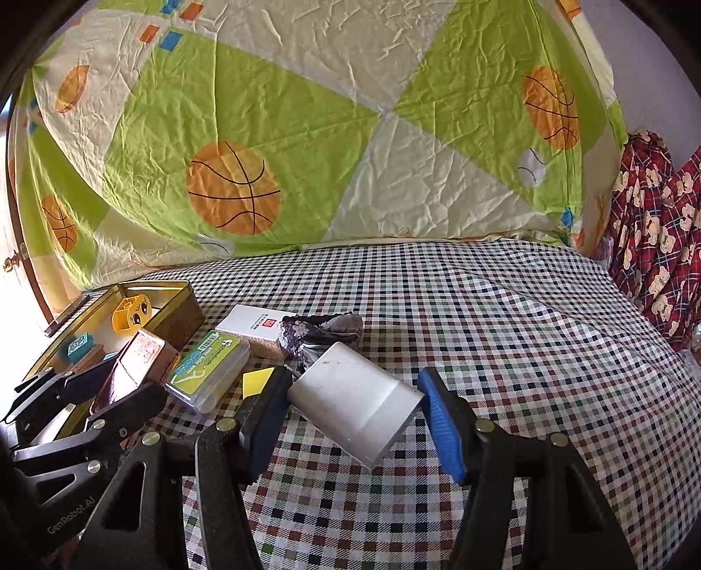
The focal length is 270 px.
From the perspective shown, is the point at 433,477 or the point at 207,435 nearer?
the point at 207,435

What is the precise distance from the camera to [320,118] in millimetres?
307

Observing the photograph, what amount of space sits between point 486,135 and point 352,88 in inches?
8.32

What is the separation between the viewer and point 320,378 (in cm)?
10.8

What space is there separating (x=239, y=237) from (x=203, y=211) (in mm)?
77

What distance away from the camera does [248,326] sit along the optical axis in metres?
0.235

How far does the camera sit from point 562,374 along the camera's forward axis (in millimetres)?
176

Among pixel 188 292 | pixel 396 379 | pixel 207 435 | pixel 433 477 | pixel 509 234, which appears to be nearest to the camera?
pixel 207 435

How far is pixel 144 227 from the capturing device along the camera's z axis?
1.258ft

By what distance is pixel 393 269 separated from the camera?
0.355 meters

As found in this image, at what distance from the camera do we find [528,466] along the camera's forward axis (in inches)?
2.26

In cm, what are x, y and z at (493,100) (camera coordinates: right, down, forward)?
(21.5, -30.9, 28.4)

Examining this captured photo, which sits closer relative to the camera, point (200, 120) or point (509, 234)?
point (200, 120)

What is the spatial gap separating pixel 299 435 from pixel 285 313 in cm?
11.8

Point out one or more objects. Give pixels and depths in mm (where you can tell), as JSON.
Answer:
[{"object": "white carton", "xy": [254, 329], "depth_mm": 231}, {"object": "white box", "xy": [355, 405], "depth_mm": 99}, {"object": "green-labelled clear case", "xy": [208, 371]}]

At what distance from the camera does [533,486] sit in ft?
0.173

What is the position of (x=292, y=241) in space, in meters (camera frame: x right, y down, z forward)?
(-0.097, -0.096, 0.415)

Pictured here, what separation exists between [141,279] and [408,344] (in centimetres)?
55.6
